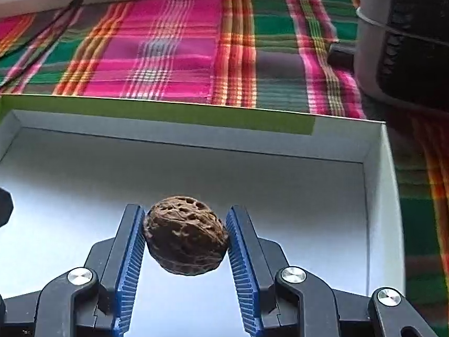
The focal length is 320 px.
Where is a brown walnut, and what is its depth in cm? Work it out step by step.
Location: (185, 237)
Edge pixels: (147, 246), (223, 225)
Size in the image = √((223 − 147)² + (246 − 225)²) = 79 px
Physical size ≈ 2.7 cm
Distance from the camera = focal length × physical size / size in the image = 320 × 2.7 / 79 = 10.9 cm
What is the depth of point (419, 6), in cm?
12.8
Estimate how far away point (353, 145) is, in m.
0.154
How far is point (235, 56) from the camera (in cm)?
23.8
